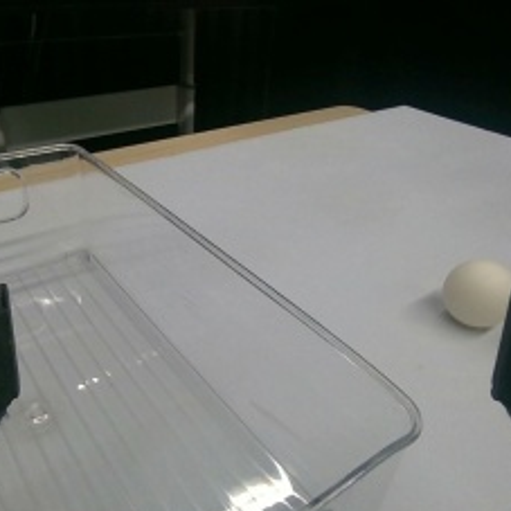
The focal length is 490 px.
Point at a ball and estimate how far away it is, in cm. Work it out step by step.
Position in the image: (478, 293)
Edge pixels: (465, 326), (487, 260)
Apparent size = √((487 − 465)² + (326 − 260)²) = 70 px
Physical size ≈ 4.2 cm
Distance = focal length × physical size / apparent size = 490 × 4.2 / 70 = 29.4 cm
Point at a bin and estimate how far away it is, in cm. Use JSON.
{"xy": [73, 372], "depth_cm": 25.4}
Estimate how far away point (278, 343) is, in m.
0.19
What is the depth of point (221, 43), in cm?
184.4
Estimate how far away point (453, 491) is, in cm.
20.8
